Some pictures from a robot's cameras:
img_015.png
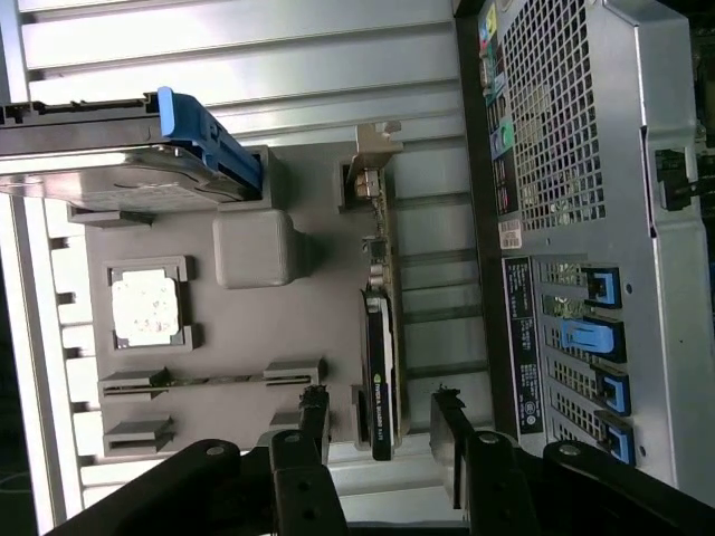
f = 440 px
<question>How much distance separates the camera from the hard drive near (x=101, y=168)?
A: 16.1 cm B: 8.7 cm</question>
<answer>A</answer>
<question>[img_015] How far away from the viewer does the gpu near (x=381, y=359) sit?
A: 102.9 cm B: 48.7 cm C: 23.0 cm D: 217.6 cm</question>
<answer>C</answer>
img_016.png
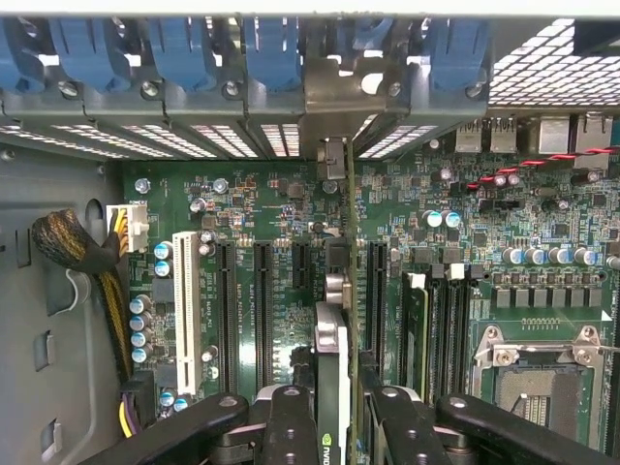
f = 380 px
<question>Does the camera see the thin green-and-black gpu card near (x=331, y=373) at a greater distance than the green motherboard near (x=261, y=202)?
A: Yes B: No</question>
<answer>B</answer>
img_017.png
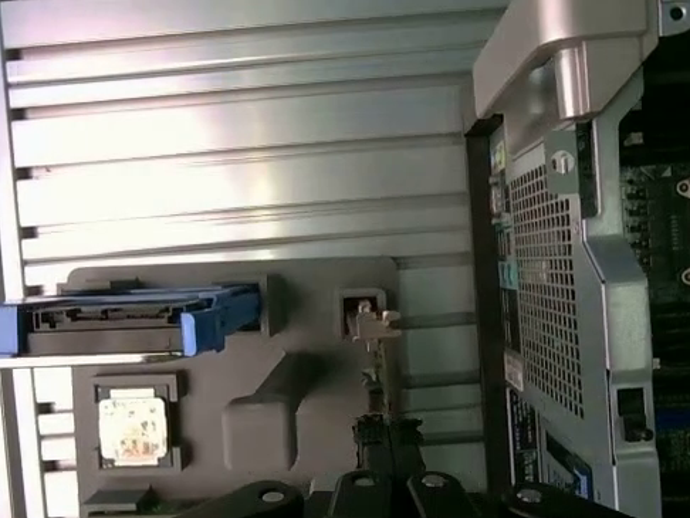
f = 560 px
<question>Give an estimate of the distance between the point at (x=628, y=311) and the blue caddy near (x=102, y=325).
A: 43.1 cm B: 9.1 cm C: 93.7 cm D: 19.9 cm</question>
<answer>D</answer>
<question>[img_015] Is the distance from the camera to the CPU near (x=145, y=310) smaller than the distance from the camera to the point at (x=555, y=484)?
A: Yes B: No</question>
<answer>B</answer>
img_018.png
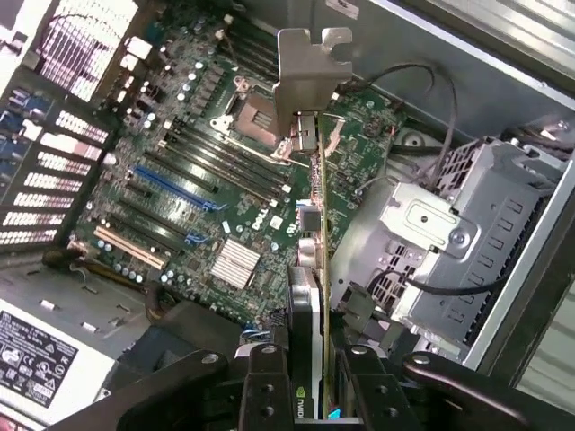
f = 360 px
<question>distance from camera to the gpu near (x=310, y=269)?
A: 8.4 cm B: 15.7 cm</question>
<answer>B</answer>
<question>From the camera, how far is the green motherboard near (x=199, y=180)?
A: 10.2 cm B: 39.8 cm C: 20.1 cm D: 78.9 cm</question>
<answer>B</answer>
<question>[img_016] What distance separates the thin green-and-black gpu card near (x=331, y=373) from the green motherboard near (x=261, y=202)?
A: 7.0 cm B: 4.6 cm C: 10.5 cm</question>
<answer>C</answer>
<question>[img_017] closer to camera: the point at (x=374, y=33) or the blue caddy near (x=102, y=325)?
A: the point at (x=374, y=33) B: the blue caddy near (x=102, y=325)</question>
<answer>B</answer>
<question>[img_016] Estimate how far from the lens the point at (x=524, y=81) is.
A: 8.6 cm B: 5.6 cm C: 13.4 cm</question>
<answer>C</answer>
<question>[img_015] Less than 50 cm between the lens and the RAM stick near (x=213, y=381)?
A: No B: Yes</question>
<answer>B</answer>
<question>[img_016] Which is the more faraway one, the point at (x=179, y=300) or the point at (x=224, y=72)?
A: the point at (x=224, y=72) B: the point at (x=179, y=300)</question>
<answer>B</answer>
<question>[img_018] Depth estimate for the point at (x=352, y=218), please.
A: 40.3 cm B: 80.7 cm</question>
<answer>A</answer>
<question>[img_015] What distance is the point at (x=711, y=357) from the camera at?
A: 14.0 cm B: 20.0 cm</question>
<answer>A</answer>
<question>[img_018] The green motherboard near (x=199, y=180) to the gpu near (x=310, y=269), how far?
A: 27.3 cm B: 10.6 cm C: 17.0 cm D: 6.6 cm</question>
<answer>A</answer>
